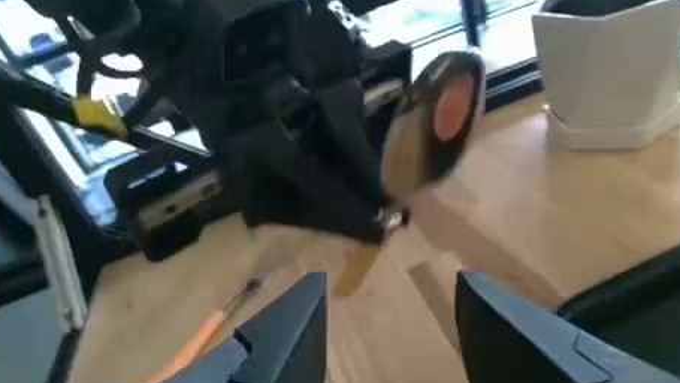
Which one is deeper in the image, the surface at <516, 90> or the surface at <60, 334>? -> The surface at <516, 90> is further.
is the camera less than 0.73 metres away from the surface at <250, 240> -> Yes.
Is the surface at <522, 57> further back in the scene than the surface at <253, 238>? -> Yes.
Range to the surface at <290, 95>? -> Depth: 0.258 metres.
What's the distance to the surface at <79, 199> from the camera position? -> 0.567 metres from the camera.
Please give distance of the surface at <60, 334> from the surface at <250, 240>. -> 0.218 metres or so.
